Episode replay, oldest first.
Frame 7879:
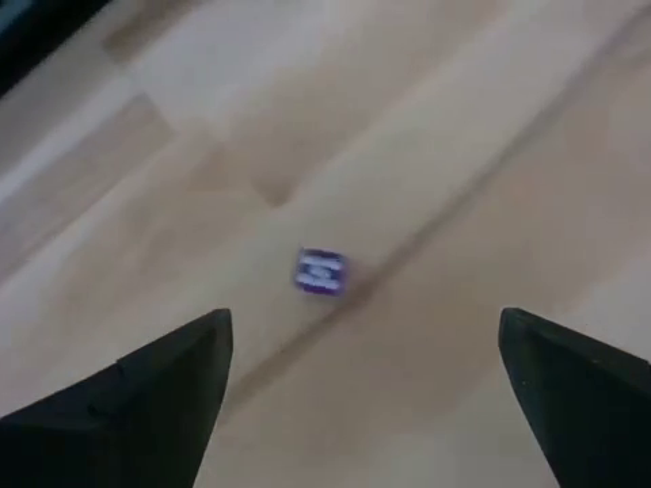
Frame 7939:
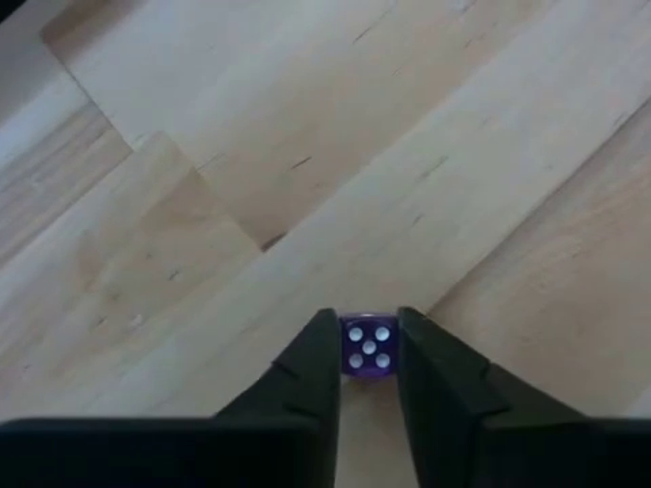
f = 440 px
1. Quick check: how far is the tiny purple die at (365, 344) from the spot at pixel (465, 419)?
0.037 m.
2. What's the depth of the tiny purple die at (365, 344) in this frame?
0.096 m.
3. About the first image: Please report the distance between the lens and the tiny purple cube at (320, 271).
0.134 m.
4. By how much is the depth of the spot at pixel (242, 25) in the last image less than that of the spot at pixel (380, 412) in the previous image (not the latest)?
0.031 m.
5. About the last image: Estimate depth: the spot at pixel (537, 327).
0.104 m.
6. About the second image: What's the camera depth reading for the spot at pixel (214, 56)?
0.112 m.
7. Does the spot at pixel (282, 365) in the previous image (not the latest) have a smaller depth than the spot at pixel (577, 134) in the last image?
No.
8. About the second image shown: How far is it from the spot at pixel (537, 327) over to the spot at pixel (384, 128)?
0.061 m.
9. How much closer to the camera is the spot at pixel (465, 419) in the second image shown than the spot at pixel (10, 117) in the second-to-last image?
0.099 m.
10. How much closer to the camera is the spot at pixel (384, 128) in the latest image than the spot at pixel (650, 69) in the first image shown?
0.036 m.
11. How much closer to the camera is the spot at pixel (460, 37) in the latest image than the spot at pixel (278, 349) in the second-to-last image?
0.039 m.
